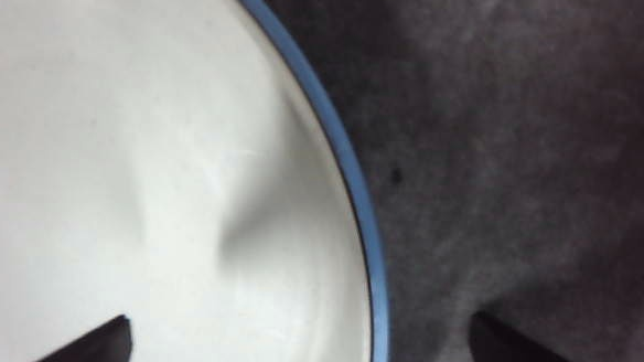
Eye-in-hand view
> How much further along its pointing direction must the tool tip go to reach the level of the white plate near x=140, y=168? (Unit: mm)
roughly 38 mm
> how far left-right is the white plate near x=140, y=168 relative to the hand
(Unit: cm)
left: 4.8 cm
